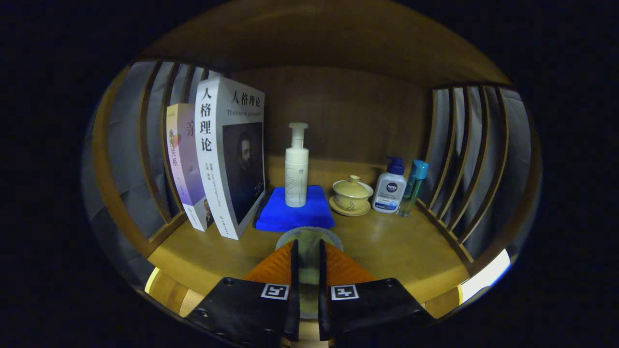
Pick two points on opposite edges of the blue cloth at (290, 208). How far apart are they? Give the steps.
Physical size ≈ 12.1 cm
Edges: (262, 210), (329, 207)
Apparent size = √((329 - 262)² + (210 - 207)²) = 67 px
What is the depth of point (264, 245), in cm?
21.5
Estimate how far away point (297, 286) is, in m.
0.067
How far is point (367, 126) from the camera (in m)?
0.330
